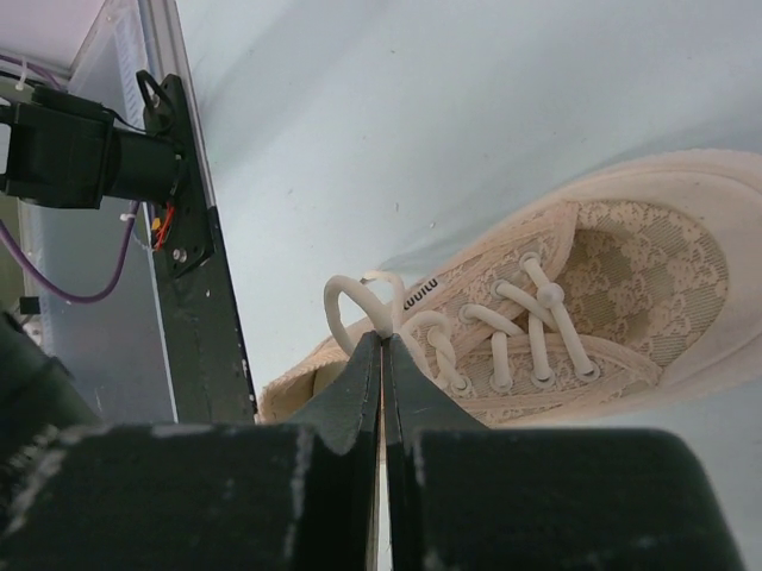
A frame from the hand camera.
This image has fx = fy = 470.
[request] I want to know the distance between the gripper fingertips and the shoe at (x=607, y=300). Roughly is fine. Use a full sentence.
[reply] The Euclidean distance from the gripper fingertips to the shoe at (x=607, y=300) is 93 mm.
